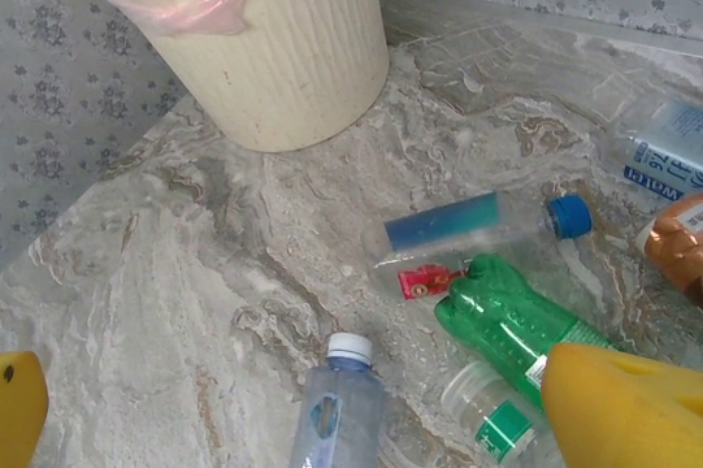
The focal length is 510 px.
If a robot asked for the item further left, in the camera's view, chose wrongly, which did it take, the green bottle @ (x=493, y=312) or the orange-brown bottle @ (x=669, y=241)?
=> The orange-brown bottle
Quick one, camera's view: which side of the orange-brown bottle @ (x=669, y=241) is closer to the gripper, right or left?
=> Left
